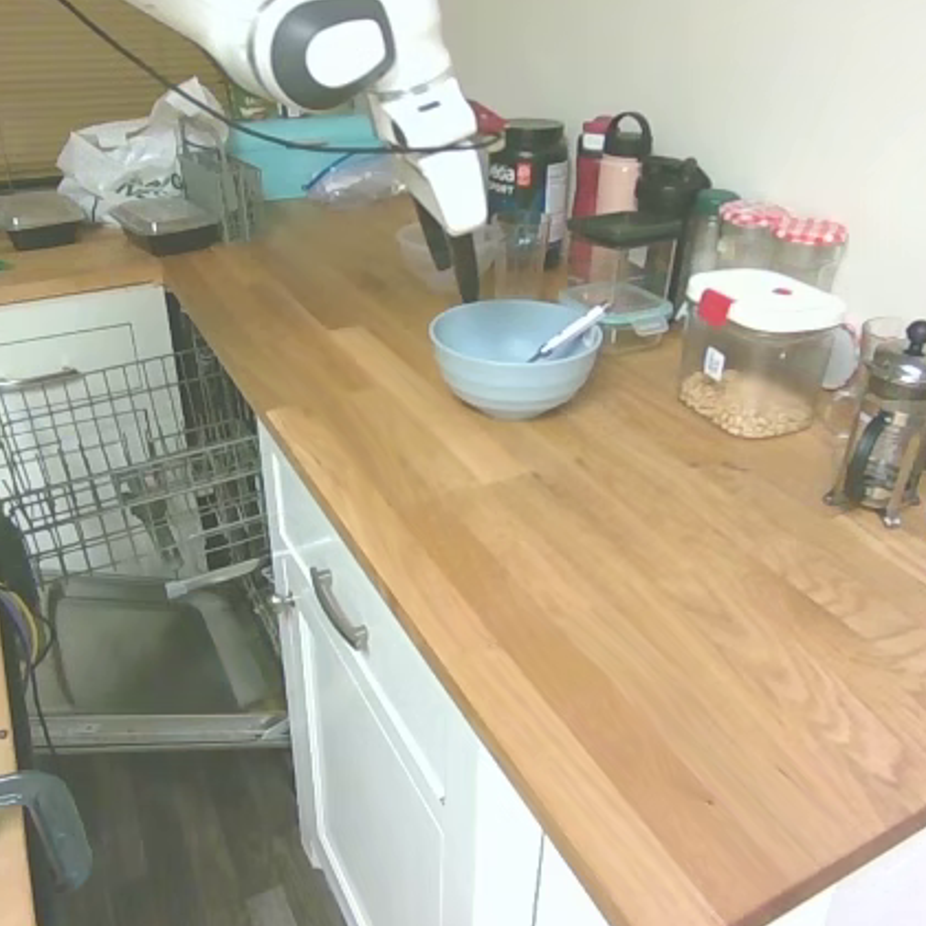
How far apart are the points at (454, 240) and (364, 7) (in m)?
0.223
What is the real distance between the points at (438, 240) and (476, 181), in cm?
17.5
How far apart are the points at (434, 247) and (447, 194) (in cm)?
17.7
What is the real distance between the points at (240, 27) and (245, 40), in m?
0.017
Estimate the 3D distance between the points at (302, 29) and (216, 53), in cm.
13.1
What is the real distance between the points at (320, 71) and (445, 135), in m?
0.119
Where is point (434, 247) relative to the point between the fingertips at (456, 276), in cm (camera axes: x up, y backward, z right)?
3.5, -1.8, -2.3
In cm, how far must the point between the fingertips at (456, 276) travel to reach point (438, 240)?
4.8
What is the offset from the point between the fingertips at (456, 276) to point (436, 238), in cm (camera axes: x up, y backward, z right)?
4.3, -1.3, -2.1
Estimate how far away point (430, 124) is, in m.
0.737
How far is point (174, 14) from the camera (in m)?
0.729
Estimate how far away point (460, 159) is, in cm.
75.0
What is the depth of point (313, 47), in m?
0.680
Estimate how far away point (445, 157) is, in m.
0.748
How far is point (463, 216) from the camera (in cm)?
77.2
